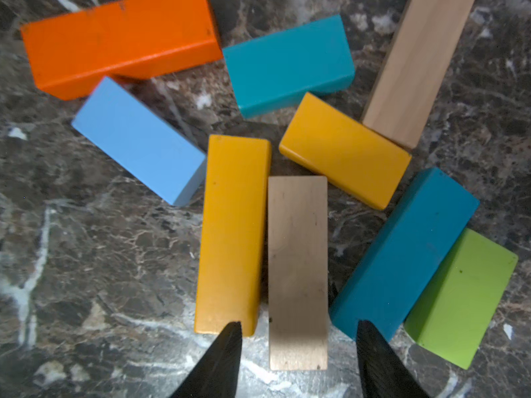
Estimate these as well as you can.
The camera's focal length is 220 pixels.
<question>Depth to the green block seen at (450,315), please. In inches, please. Answer in JSON.</question>
<answer>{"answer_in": 4.4}</answer>
<question>What is the true length of the green block seen at (450,315), not its size in pixels? In inches, please. Answer in JSON.</question>
<answer>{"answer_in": 2.4}</answer>
